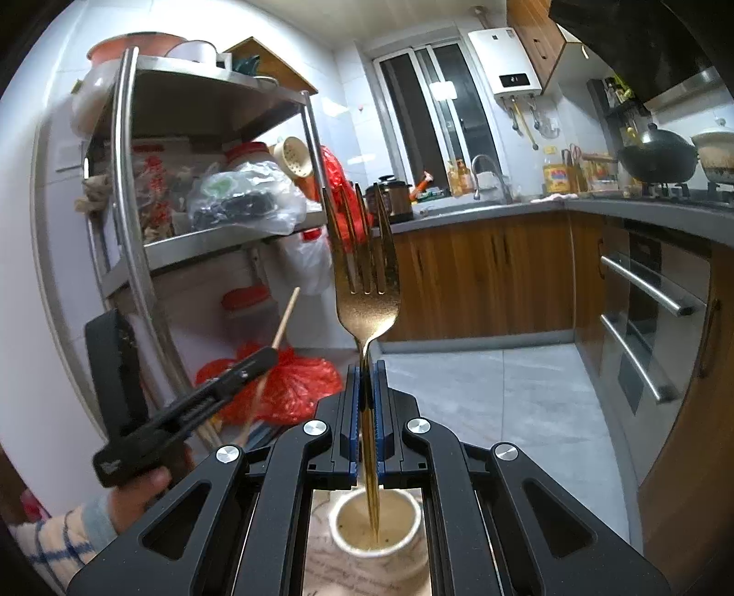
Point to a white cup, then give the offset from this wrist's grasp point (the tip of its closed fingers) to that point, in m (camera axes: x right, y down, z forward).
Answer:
(397, 523), offset (0.027, 0.169, 0.074)

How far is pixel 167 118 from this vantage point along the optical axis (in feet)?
1.416

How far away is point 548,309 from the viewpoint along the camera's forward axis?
1.277m

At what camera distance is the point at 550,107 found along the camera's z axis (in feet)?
4.053

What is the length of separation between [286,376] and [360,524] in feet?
1.464

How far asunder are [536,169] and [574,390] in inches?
54.04

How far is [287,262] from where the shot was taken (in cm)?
92.9

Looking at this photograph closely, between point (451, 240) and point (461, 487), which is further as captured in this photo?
point (451, 240)

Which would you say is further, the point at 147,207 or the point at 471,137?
the point at 471,137

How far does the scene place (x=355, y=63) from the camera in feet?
5.078

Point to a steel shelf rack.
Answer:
[123, 183]

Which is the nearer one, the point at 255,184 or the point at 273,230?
the point at 255,184

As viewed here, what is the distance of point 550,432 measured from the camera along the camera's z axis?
81.6 centimetres

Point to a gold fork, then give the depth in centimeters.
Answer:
(367, 284), 11.8 centimeters

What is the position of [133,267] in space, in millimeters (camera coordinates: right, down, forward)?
(-325, -50, 290)

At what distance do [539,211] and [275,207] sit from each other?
1.220m

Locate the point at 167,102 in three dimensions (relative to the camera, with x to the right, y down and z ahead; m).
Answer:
(-0.423, -0.423, 0.366)

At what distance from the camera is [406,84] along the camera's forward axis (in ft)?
5.608

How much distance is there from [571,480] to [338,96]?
8.011 feet

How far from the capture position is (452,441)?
0.237 feet
